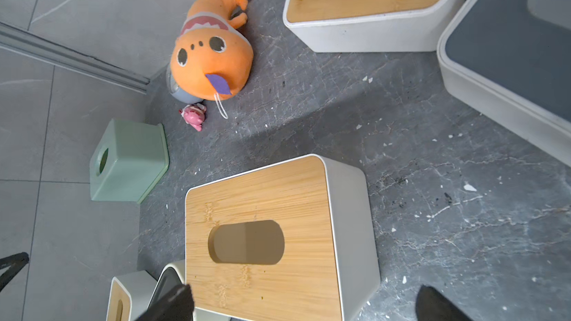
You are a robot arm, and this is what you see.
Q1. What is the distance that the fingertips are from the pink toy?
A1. It measures 42.8 cm.

